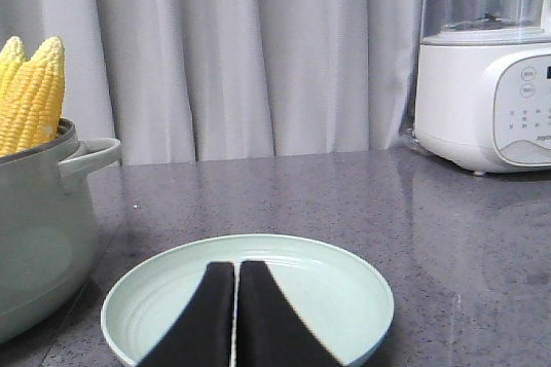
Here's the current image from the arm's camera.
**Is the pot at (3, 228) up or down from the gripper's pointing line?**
Down.

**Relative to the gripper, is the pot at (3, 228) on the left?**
Yes.

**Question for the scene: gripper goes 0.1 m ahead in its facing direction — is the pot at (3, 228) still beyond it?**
Yes.

